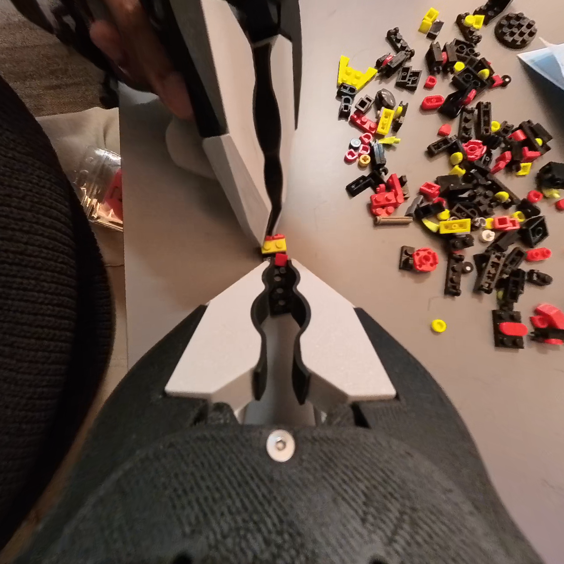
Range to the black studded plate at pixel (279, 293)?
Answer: Somewhere near 0.155 meters.
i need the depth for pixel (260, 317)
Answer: Roughly 0.105 meters from the viewpoint.
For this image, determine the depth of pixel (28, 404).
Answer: That's 0.126 meters.
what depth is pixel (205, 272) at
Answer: Depth: 0.159 meters.
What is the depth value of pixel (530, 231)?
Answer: It's 0.163 meters away.
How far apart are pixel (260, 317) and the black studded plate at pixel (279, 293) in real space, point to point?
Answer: Around 0.051 meters.
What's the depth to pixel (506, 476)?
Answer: It's about 0.140 meters away.
